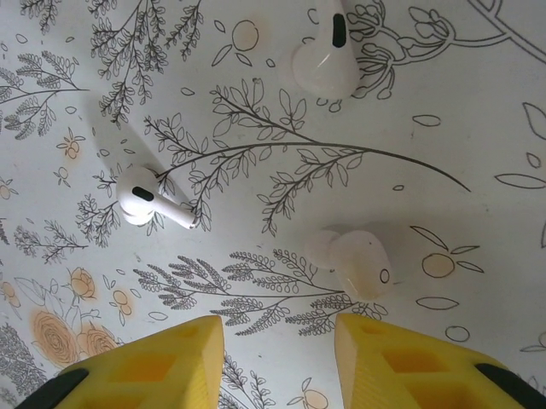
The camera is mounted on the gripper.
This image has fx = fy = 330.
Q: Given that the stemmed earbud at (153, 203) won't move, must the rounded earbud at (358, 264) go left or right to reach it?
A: left
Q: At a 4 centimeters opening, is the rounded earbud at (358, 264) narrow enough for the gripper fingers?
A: yep
